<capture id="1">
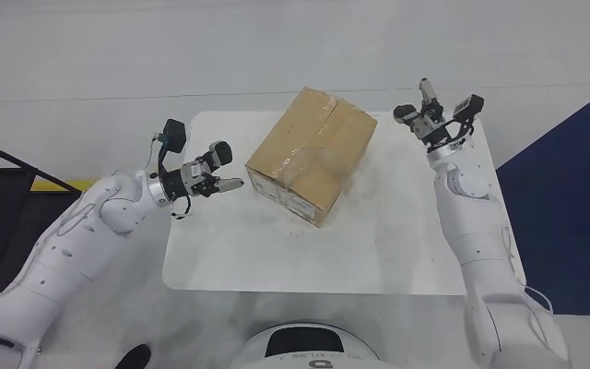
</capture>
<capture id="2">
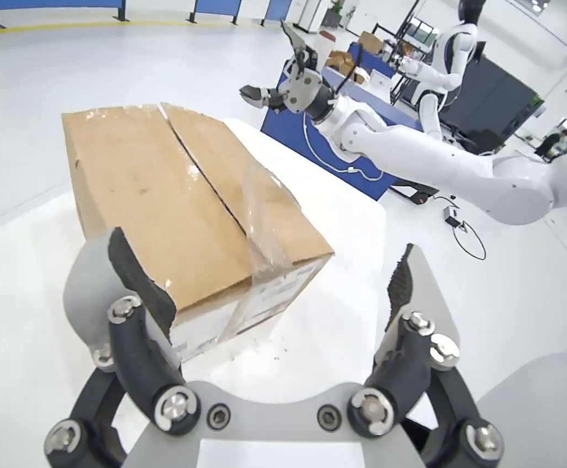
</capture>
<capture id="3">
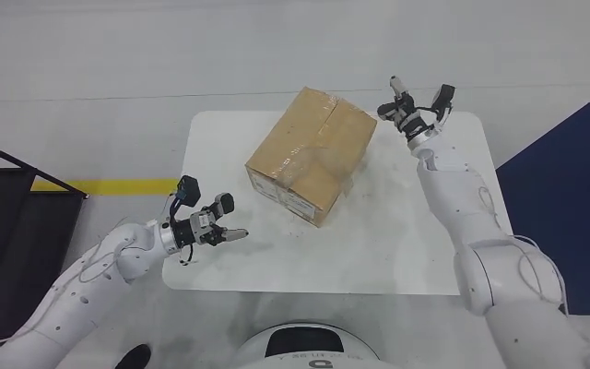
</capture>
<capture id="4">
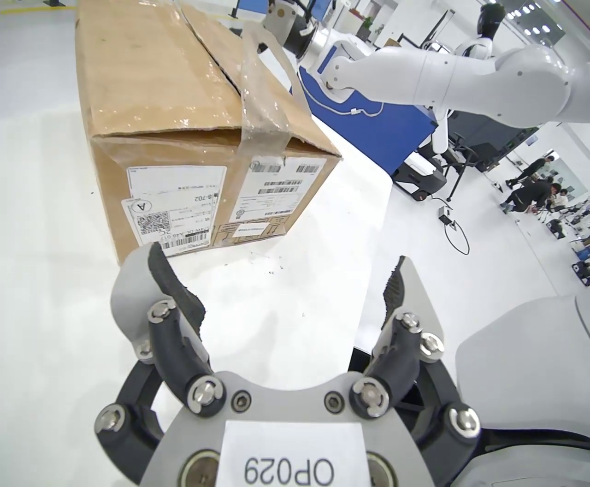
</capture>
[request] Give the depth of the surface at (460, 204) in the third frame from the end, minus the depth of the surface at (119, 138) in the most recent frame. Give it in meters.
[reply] 3.012
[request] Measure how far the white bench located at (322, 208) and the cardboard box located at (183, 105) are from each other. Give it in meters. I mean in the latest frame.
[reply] 0.348
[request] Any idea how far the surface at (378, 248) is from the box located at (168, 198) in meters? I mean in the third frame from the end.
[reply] 0.560
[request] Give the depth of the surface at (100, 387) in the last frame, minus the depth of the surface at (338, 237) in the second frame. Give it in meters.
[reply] -0.471
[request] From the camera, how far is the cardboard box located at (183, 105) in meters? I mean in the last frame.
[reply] 0.167
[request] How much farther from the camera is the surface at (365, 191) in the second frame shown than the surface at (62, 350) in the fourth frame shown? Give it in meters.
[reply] 1.025
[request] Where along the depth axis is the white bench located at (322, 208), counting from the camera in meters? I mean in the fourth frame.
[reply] 0.476
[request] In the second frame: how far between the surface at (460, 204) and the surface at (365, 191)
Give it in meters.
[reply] 2.611
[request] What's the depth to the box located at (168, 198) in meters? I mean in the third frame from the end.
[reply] 0.279
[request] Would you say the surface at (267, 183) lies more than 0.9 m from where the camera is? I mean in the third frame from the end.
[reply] no
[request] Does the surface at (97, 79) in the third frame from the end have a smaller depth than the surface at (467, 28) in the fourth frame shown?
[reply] yes
